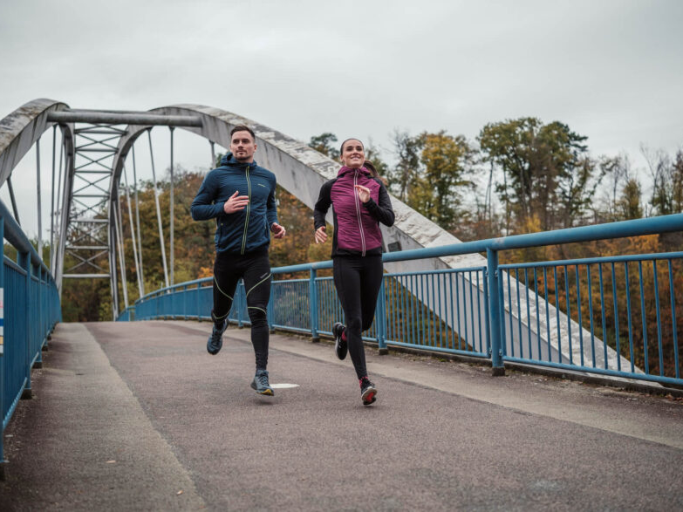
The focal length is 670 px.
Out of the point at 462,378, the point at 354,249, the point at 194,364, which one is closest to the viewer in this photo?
the point at 354,249

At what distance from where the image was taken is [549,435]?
310cm

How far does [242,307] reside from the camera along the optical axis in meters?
11.4

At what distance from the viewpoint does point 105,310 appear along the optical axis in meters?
52.0

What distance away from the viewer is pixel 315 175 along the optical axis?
1215 cm

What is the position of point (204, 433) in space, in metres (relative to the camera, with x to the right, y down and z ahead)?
(-0.66, 0.86, 3.25)

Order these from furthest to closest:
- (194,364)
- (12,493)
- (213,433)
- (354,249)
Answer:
(194,364) → (354,249) → (213,433) → (12,493)

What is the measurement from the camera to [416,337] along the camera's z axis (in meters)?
6.44

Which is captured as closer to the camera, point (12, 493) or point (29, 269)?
point (12, 493)

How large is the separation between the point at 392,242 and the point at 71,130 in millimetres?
20789

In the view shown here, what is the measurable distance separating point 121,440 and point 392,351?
420cm

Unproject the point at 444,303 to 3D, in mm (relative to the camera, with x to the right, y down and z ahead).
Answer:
(920, 421, 6034)

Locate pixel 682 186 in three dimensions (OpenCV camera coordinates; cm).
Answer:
(1447, -296, 2880)

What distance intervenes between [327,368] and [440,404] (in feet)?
6.28

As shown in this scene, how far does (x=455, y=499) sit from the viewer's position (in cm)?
220

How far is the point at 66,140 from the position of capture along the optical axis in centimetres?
2692

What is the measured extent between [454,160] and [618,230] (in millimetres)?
36613

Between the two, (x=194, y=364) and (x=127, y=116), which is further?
(x=127, y=116)

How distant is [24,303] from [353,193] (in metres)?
2.16

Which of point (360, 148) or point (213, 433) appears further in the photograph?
point (360, 148)

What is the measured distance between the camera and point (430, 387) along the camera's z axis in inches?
180

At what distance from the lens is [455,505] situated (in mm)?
2140

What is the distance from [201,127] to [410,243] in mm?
11630
